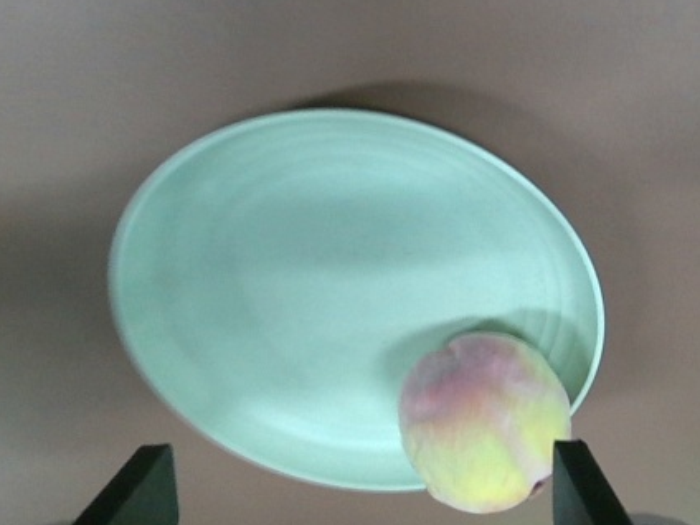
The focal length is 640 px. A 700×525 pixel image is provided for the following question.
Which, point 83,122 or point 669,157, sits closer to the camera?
point 669,157

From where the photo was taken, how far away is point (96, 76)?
276mm

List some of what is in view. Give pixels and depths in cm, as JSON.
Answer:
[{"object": "plate", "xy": [304, 284], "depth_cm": 31.3}]

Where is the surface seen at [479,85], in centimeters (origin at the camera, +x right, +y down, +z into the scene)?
(5.1, -7.0, 24.5)

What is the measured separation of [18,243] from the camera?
34.1cm

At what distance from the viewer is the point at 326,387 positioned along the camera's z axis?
347 millimetres

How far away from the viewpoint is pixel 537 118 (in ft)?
0.81

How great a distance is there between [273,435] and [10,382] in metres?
0.17

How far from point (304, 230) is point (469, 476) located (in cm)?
12.9

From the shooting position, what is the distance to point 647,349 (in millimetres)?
305

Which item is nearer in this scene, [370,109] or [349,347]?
[370,109]

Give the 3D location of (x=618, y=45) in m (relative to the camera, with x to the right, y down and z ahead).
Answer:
(0.100, -0.081, 0.226)

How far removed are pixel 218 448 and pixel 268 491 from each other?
0.151 feet

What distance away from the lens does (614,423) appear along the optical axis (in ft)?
1.11

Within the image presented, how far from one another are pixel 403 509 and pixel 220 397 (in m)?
0.15

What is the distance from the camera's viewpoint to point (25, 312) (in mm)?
370

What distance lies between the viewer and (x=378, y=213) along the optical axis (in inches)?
11.08

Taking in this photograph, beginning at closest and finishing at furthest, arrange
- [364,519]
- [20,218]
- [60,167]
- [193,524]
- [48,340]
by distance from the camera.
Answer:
1. [60,167]
2. [20,218]
3. [48,340]
4. [364,519]
5. [193,524]
